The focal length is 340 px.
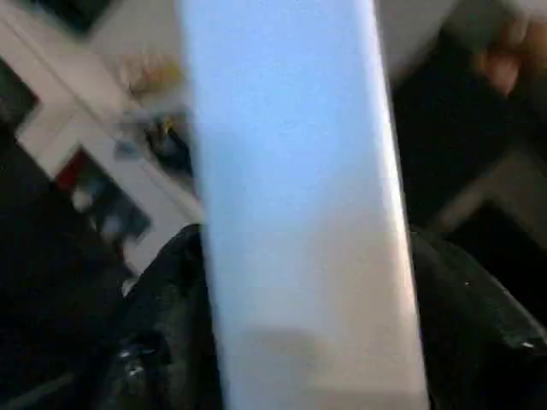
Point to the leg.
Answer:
(291, 206)

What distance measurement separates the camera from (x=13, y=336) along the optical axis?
422mm
